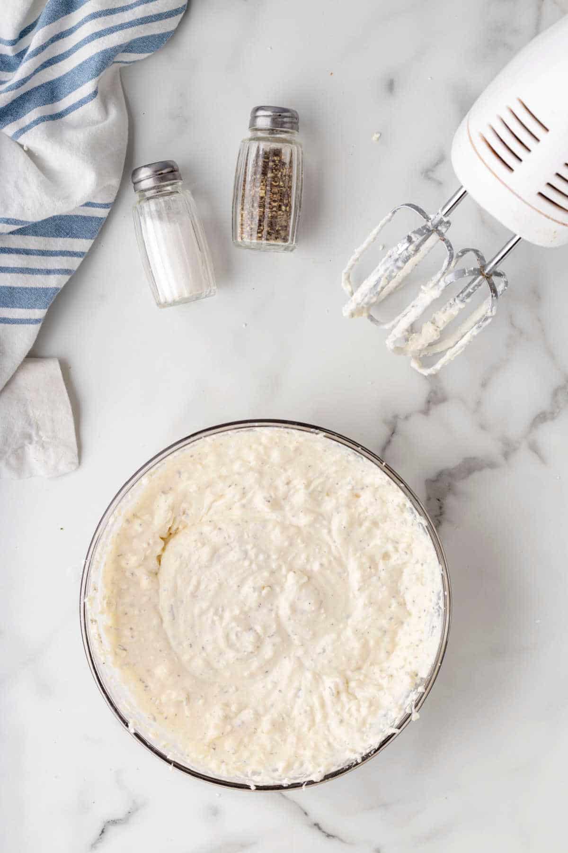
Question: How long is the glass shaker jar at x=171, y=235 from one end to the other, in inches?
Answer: Estimated 3.7 inches.

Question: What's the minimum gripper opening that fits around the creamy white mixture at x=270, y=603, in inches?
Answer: About 9.6 inches.

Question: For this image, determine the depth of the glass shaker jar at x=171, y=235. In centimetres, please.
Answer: Its depth is about 75.0 centimetres.

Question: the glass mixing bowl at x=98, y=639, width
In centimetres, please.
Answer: 24.8 centimetres or so.

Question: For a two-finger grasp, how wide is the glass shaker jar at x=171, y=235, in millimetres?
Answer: Approximately 44 millimetres.

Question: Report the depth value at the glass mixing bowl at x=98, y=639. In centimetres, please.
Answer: 75.3 centimetres, roughly.

